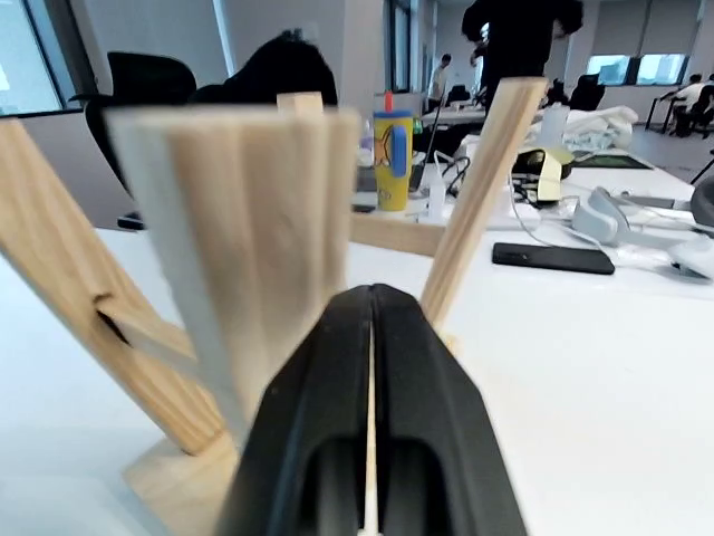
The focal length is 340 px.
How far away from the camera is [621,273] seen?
0.478 meters

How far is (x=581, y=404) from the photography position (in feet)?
0.926

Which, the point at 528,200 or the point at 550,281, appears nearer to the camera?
the point at 550,281

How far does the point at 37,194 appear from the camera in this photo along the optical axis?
14.0 cm

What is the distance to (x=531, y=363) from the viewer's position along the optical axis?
32.6 centimetres

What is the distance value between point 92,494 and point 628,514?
13.71 inches

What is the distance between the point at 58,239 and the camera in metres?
0.150

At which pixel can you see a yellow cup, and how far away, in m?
(392, 145), 0.709 m

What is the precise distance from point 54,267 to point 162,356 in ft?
0.199

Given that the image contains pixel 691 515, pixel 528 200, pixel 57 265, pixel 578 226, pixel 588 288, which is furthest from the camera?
pixel 528 200

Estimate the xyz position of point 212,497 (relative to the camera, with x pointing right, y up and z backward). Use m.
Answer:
(-0.091, -0.129, -0.205)

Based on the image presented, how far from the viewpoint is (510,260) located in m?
0.511

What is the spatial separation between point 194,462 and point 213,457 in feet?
0.042

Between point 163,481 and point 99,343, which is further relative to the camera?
point 163,481

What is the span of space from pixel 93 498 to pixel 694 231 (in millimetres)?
822

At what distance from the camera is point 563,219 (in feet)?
2.086

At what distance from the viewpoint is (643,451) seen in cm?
24.2

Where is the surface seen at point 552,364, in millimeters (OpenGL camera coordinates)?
(181, -78, -325)
